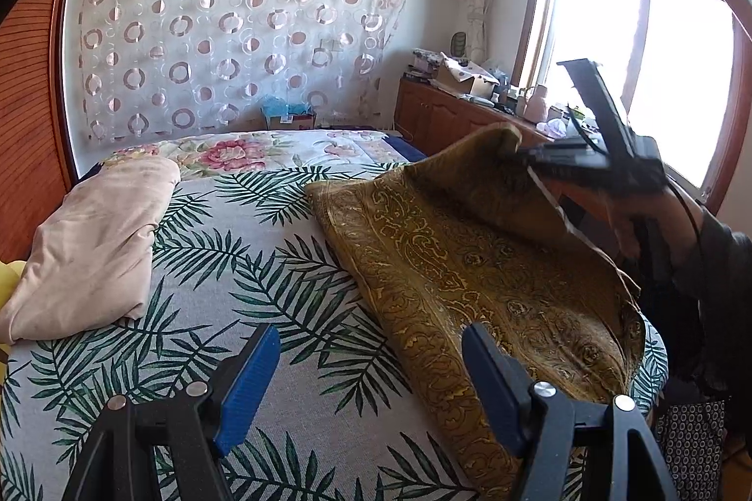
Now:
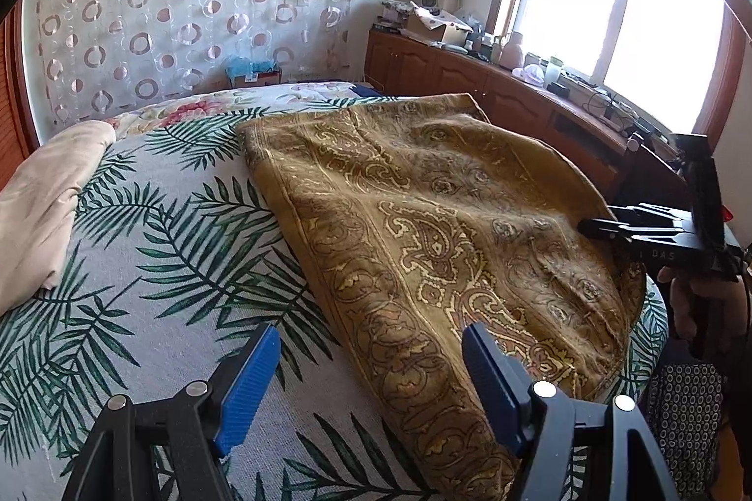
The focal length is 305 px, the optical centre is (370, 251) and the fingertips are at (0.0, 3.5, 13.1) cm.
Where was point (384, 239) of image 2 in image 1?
[434, 308]
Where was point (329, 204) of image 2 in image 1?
[391, 276]
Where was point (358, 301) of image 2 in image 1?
[418, 358]
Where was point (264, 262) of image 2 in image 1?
[352, 316]
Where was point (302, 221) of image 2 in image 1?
[371, 291]
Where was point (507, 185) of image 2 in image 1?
[527, 258]
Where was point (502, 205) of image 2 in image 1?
[520, 276]
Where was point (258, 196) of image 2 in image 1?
[337, 258]
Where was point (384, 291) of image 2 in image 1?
[437, 346]
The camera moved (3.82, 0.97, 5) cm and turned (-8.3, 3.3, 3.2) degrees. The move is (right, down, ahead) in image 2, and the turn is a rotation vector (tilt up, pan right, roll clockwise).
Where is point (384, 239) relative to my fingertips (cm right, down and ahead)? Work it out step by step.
Same point in image 1: (434, 308)
Lens distortion: too large to triangulate
Depth: about 17.5 cm
Right of the camera = (x - centre x) * depth / focal length = (384 - 370) * 17.5 / 305 = 0.8 cm
Down from the camera = (y - centre y) * depth / focal length = (239 - 251) * 17.5 / 305 = -0.7 cm
Offset = (right, down, depth) - fingertips = (0.8, -0.7, 17.5) - (0.0, 3.5, 13.1) = (0.8, -4.2, 4.4) cm
Is that point where the fingertips would close? no
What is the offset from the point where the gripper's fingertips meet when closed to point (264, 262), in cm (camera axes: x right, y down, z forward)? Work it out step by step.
Same point in image 1: (352, 316)
Lens distortion: too large to triangulate
Depth: about 17.2 cm
Right of the camera: about -6.3 cm
Down from the camera: about 0.6 cm
Offset = (right, down, depth) - fingertips = (-6.3, 0.6, 17.2) - (0.0, 3.5, 13.1) = (-6.3, -2.9, 4.1) cm
Is that point where the fingertips would close? no
